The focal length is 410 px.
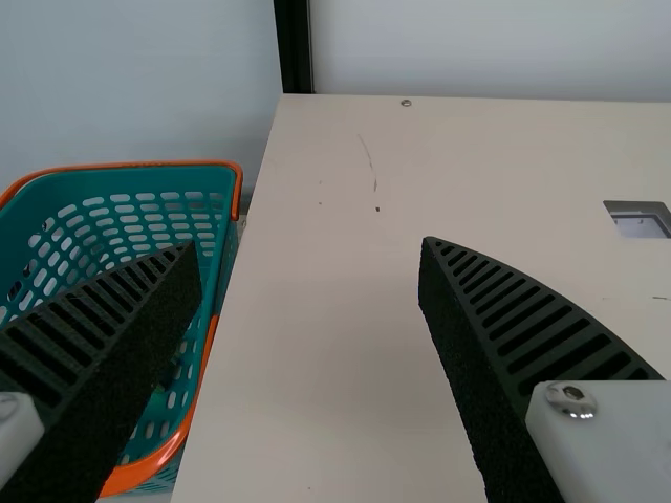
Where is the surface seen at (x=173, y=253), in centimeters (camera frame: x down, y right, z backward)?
(0.2, -4.7, -11.9)

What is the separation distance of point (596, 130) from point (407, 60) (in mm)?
255

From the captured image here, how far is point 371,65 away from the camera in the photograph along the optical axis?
56.3 centimetres

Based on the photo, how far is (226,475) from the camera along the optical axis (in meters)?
0.252

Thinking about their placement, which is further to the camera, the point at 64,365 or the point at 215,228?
the point at 215,228

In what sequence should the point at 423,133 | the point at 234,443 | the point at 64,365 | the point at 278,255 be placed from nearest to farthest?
the point at 64,365
the point at 234,443
the point at 278,255
the point at 423,133

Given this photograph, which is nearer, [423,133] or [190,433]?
[190,433]

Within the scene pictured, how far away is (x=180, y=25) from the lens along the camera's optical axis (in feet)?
1.746

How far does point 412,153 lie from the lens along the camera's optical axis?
462 millimetres

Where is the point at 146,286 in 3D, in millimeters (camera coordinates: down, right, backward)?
(11, -49, -105)

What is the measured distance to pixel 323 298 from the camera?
337mm

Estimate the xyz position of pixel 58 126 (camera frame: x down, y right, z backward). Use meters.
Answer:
(-0.191, -0.447, -0.651)

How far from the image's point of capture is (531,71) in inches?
22.01

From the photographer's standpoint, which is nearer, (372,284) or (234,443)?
(234,443)

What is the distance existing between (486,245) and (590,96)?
1.222ft

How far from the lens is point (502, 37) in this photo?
1.732ft

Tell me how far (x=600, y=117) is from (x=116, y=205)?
64.8 cm

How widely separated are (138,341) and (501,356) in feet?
0.271

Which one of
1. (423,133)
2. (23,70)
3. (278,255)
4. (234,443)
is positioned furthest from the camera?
(23,70)

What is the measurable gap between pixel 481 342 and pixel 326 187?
13.76 inches

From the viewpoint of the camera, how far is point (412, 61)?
21.92 inches

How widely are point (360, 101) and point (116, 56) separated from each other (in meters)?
0.346

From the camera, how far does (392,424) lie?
0.271m
